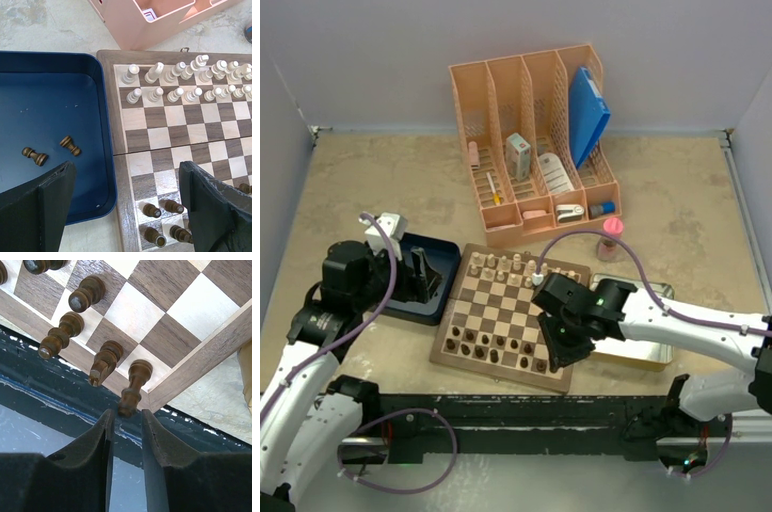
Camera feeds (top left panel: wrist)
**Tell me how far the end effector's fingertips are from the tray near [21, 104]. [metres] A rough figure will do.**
About 0.20 metres.

